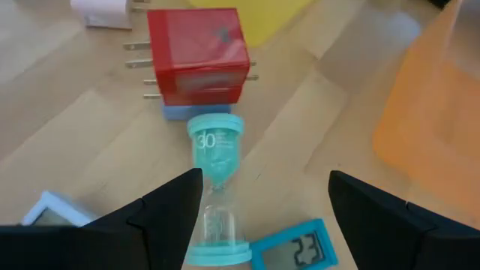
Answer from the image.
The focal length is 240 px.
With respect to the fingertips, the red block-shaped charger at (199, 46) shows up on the left side of the frame.
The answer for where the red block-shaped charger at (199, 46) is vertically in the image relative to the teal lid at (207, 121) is up.
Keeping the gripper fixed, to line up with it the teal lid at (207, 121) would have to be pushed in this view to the right.
